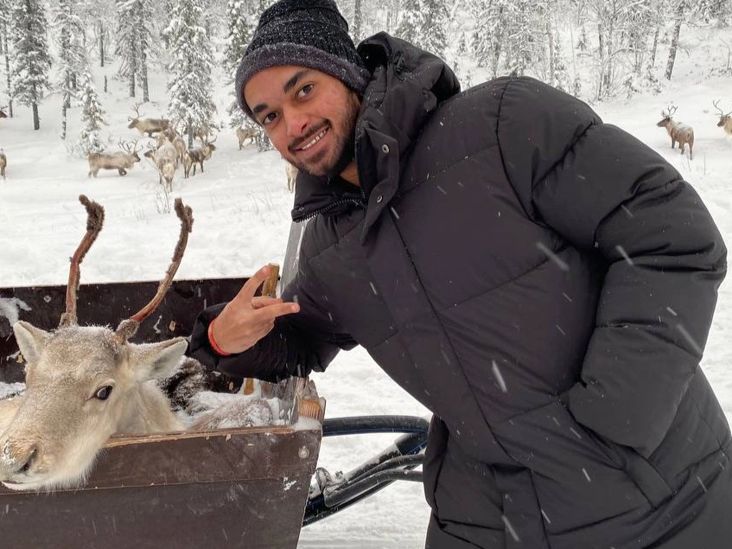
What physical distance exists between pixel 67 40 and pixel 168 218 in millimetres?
30672

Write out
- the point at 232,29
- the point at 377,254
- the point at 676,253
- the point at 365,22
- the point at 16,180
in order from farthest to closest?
1. the point at 365,22
2. the point at 232,29
3. the point at 16,180
4. the point at 377,254
5. the point at 676,253

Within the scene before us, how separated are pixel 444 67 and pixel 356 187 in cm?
51

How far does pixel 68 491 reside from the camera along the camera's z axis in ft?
7.21

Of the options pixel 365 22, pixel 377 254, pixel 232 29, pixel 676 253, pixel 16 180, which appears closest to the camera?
pixel 676 253

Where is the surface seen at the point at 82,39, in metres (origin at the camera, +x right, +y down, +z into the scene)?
(-24.21, -20.08, 49.91)

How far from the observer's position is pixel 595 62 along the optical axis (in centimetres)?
4035

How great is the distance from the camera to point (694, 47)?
4508 centimetres

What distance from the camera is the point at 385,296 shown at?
7.03 ft

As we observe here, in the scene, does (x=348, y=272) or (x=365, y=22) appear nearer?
(x=348, y=272)

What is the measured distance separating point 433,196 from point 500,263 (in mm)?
309

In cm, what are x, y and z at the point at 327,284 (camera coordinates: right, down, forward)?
(-16, 4, 236)

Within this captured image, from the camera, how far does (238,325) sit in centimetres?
229

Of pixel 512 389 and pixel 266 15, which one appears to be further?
pixel 266 15

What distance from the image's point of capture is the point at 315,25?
224 centimetres

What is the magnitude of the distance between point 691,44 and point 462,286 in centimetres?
5218

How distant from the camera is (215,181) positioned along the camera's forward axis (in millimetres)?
25694

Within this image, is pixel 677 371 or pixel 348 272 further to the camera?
pixel 348 272

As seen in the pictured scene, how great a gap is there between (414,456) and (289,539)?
0.97 m

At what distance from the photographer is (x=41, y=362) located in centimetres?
269

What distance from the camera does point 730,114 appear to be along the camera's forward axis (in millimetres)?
30043

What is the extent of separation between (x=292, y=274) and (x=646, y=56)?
148 ft

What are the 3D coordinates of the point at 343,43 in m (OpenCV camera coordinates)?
(-0.09, -0.86, 2.27)
